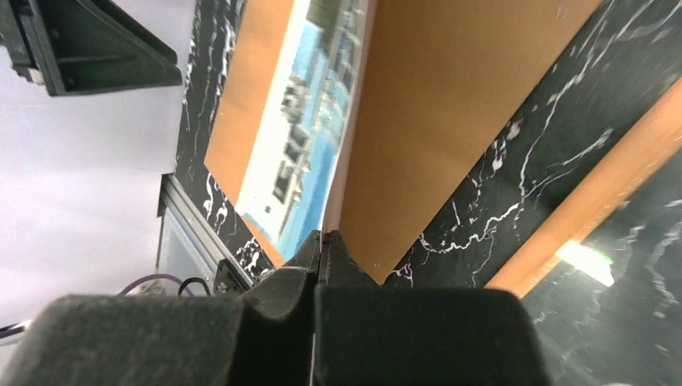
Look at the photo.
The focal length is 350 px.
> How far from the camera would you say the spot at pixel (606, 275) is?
19 centimeters
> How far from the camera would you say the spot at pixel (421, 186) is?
26 centimeters
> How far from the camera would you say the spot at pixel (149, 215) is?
62 centimeters
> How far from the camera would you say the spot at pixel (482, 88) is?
22 centimeters
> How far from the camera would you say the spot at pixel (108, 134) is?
49 centimeters
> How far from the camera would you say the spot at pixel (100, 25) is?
24 centimeters
